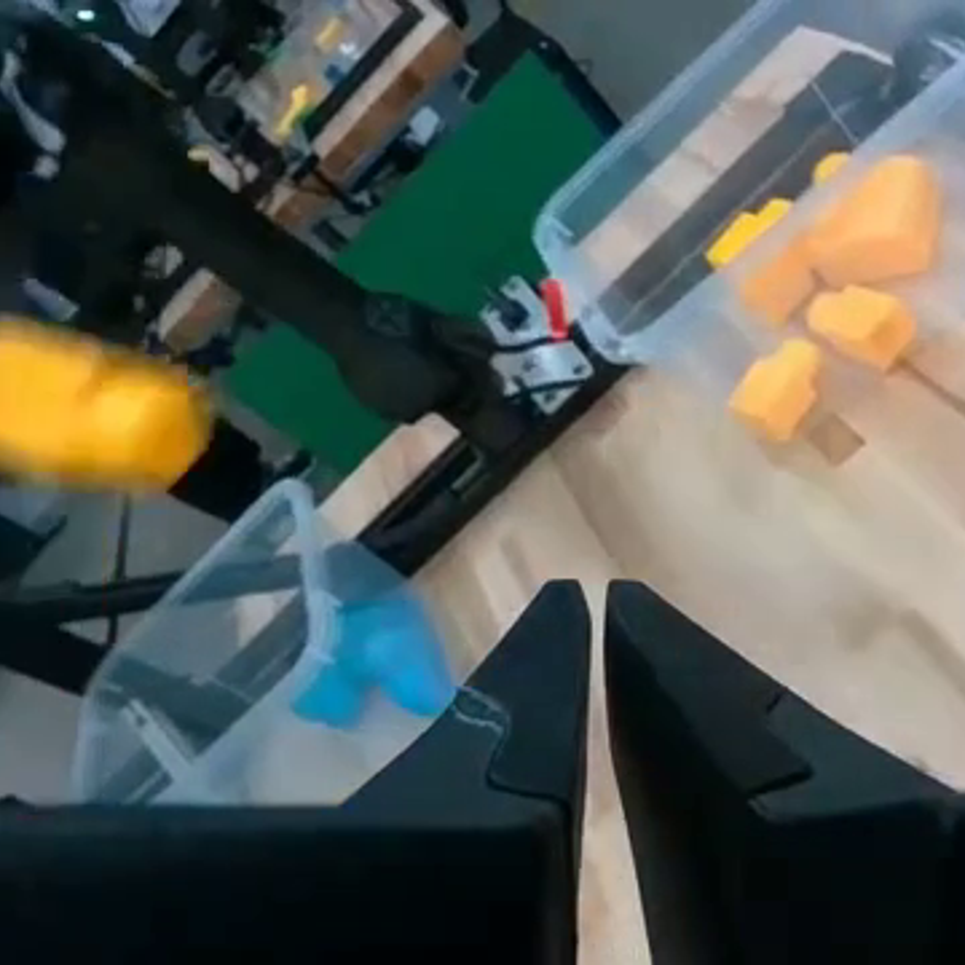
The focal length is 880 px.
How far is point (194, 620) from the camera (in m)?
0.68
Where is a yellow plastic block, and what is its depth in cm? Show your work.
Pixel: (856, 317)
Endpoints: (847, 351), (877, 291)
Apparent size = √((877 − 847)² + (351 − 291)²) = 67 px
Real size ≈ 3.8 cm
Distance from the camera = focal length × real size / apparent size = 880 × 3.8 / 67 = 49.9 cm
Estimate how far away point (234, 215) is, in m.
0.52
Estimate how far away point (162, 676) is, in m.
0.70
